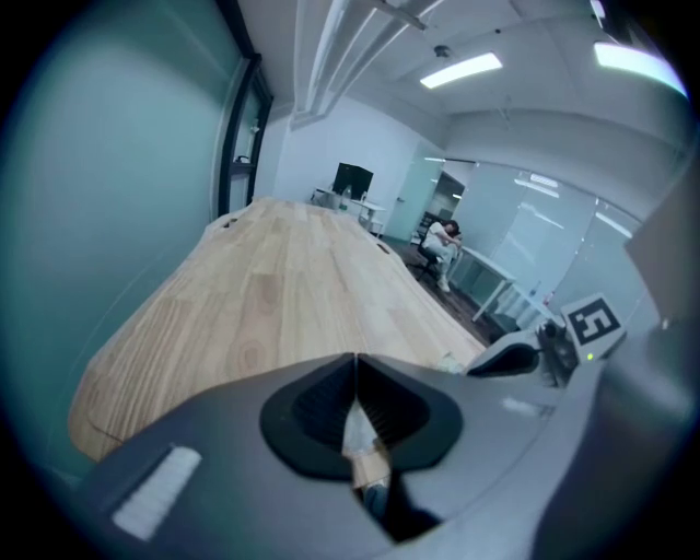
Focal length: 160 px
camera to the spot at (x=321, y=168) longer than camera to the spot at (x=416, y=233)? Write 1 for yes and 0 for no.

0

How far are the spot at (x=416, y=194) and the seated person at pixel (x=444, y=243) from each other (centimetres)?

193

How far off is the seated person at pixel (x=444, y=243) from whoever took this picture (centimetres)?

253

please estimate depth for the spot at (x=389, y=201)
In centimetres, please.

367

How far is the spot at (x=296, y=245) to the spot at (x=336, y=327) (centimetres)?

35

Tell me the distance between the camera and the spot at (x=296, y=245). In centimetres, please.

54

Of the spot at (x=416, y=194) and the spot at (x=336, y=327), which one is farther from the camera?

spot at (x=416, y=194)

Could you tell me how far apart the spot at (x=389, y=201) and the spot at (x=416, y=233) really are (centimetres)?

123

